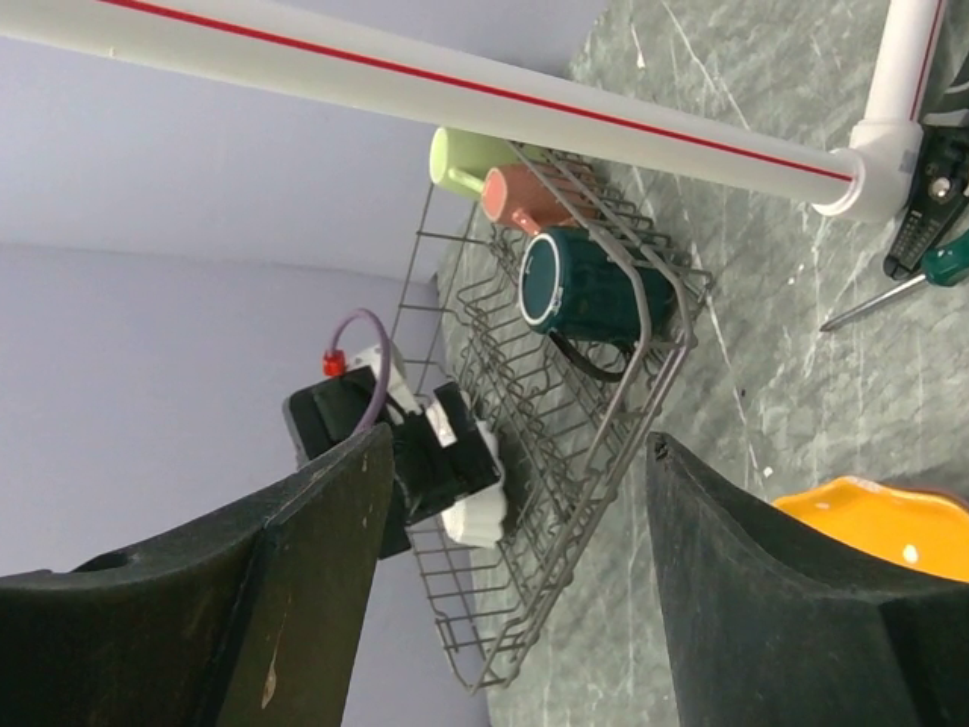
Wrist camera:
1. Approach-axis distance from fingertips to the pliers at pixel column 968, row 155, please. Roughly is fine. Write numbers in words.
One hundred ninety-six millimetres
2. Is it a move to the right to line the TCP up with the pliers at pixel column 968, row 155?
Yes
